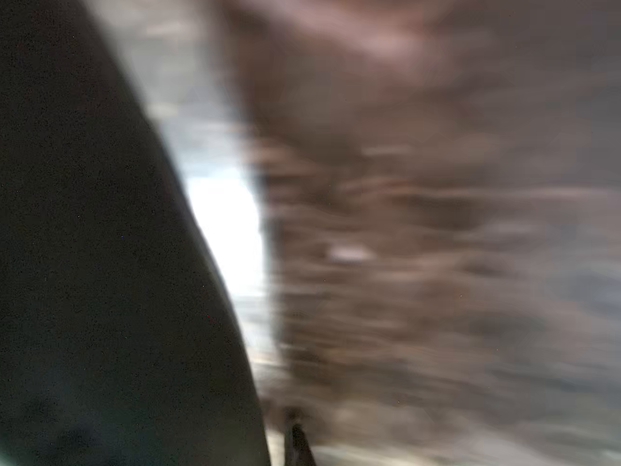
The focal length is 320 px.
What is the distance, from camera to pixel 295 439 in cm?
8.1

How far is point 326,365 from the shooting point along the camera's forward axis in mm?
73

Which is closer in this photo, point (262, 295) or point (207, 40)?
point (207, 40)

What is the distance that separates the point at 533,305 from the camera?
0.055m

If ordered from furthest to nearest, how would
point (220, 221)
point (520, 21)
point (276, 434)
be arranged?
point (276, 434)
point (220, 221)
point (520, 21)

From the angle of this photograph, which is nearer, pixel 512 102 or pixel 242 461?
pixel 512 102

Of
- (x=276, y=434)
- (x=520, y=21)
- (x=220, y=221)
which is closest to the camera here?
(x=520, y=21)

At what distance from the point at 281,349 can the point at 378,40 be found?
0.192ft

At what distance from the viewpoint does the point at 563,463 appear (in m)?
0.072

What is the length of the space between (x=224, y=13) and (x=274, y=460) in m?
0.113

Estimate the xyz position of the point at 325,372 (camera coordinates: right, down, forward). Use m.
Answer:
(0.003, 0.030, 0.074)

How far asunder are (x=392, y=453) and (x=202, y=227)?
72mm

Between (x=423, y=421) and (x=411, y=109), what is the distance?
0.063m

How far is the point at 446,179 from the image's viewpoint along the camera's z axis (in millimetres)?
49

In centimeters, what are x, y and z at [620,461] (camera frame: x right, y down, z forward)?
(5.9, 4.1, 6.8)

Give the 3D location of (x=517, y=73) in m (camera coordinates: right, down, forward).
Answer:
(0.023, -0.017, 0.042)

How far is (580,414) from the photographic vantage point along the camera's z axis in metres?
0.064

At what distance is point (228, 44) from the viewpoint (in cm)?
4.5

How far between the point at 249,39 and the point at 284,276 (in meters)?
0.037

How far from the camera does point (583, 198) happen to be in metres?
0.047

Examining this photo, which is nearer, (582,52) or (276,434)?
(582,52)

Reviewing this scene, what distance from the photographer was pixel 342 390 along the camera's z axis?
7.6 centimetres

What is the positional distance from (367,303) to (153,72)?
5.2 centimetres
